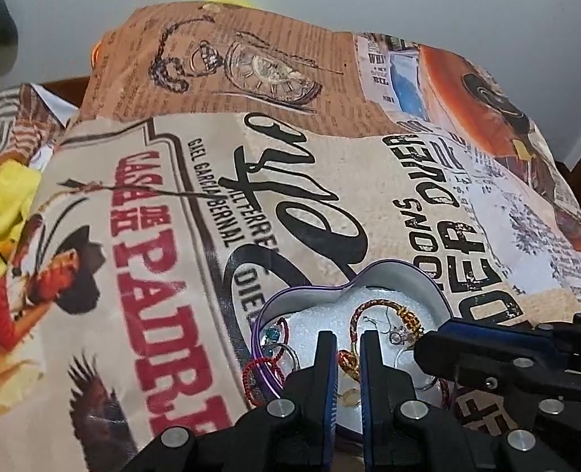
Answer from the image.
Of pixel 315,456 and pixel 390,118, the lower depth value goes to pixel 315,456.
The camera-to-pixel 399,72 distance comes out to 56 centimeters.
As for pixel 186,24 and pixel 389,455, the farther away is pixel 186,24.
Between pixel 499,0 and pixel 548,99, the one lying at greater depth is pixel 548,99.
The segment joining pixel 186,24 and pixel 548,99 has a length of 181 centimeters.
